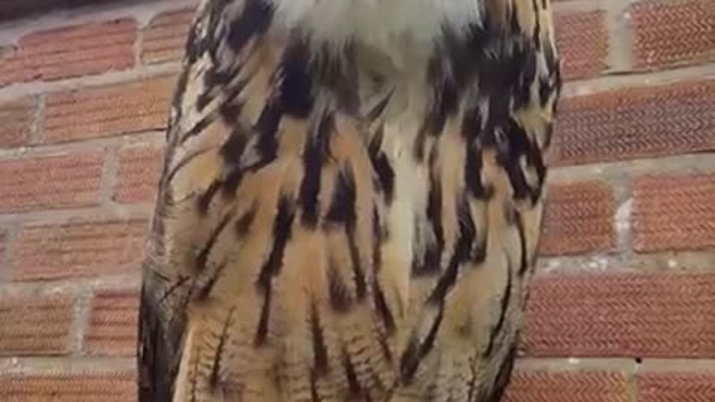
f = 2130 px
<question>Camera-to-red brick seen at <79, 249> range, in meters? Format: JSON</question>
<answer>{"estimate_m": 2.40}</answer>
